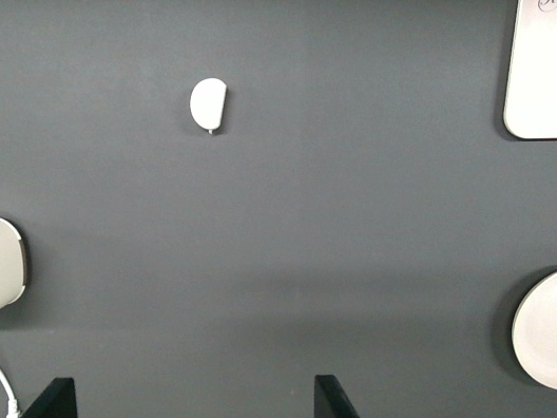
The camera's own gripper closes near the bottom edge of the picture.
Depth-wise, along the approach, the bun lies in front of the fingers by 385 millimeters.
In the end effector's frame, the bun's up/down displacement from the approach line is 217 millimeters up.
